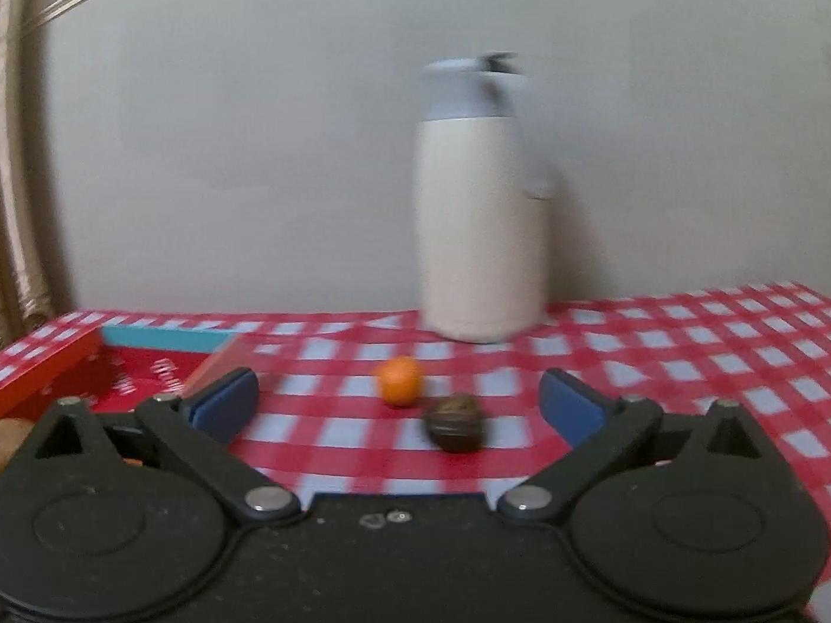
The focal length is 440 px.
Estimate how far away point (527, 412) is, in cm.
29.7
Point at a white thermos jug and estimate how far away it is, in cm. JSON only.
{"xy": [478, 198], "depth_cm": 37.6}
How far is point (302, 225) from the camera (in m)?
0.55
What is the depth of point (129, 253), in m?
0.59
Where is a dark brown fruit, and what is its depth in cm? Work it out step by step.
Pixel: (455, 423)
Edges: (427, 432), (485, 417)
Span in pixels = sqrt((485 - 427)**2 + (432 - 417)**2) = 60 px
Actual span ~ 3.8 cm
Distance from the camera = focal length * actual span / span in pixels = 440 * 3.8 / 60 = 27.9 cm
